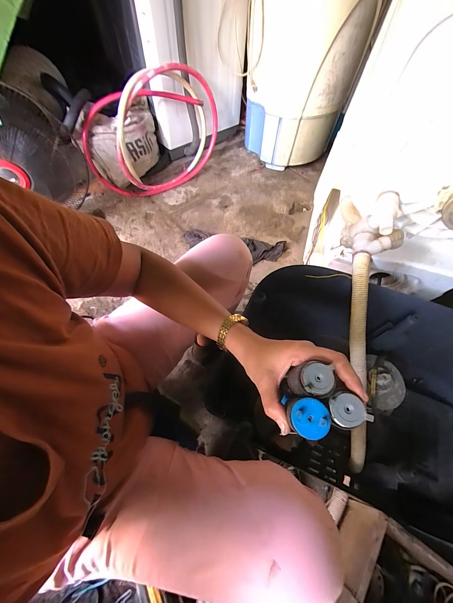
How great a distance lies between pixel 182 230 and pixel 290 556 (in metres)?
1.097

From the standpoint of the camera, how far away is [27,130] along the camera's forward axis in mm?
660

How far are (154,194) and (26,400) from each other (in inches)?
49.38

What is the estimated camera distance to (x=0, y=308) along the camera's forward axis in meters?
0.178

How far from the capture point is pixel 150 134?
1111 mm

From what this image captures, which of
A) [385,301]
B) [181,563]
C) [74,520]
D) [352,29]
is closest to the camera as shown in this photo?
[74,520]

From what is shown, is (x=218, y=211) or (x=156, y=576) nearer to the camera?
(x=156, y=576)

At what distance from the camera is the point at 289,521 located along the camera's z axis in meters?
0.247

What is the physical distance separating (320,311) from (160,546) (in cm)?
53.8

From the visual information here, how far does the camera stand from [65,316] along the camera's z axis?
0.231m

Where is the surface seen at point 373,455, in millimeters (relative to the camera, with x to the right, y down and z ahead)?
(368, 386, 591)

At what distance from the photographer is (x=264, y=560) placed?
0.230 metres

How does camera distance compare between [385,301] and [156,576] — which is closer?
[156,576]

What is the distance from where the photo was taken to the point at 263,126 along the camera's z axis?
4.026ft

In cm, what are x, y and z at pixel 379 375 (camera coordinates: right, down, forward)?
(37.4, 18.1, 57.9)

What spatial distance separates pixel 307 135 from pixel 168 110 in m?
0.701

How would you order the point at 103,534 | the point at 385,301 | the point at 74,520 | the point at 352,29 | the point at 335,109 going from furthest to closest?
1. the point at 335,109
2. the point at 352,29
3. the point at 385,301
4. the point at 103,534
5. the point at 74,520

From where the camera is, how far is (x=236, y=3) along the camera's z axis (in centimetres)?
102.6

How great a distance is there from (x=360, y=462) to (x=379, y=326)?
347 mm

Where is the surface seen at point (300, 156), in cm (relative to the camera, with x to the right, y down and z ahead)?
(41.7, -81.7, 132.8)

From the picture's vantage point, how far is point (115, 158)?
106.2 cm

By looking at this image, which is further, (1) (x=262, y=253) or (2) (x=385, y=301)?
(1) (x=262, y=253)

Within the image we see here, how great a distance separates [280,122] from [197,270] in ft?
3.706
